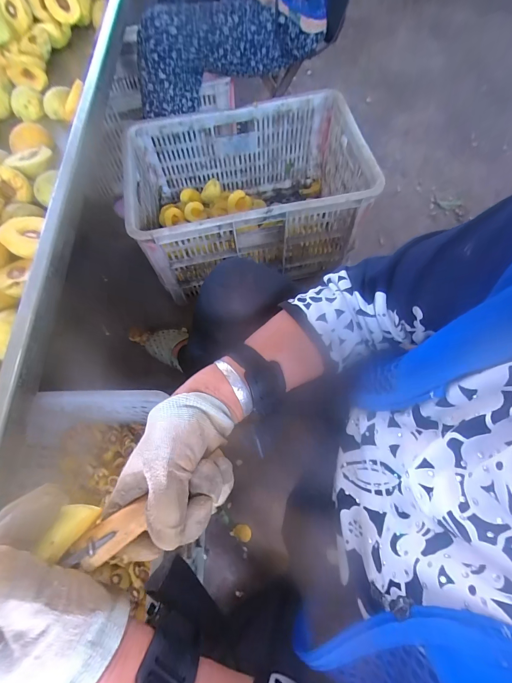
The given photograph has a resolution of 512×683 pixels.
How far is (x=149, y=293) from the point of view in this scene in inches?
35.96

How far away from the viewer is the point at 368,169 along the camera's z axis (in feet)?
2.009

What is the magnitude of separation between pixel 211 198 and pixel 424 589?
87.9 centimetres

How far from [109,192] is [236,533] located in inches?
37.46

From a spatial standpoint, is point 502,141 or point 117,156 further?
point 502,141

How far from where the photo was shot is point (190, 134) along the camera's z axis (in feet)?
2.414

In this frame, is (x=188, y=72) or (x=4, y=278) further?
(x=188, y=72)

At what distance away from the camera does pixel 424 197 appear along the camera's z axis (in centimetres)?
92.2

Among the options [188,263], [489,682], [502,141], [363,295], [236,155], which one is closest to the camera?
[489,682]

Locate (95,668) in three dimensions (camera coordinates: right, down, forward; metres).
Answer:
(-0.089, 0.181, 0.169)

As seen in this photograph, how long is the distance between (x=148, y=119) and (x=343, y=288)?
0.702 meters

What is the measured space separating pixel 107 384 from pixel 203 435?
70.7 cm

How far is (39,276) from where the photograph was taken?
361 millimetres

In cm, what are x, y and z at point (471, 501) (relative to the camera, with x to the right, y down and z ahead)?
(12.0, 8.9, 17.0)

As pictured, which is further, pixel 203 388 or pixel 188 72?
pixel 188 72

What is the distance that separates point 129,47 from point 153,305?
0.742 metres

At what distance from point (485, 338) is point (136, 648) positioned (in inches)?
11.08

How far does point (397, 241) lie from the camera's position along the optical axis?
874mm

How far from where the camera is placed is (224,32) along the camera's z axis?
632 mm

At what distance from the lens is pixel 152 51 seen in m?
0.640

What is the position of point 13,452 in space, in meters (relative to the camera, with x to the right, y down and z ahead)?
(-0.477, 0.219, 0.600)

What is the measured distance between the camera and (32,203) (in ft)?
1.529

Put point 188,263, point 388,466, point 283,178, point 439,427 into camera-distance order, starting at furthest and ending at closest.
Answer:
point 283,178
point 188,263
point 388,466
point 439,427
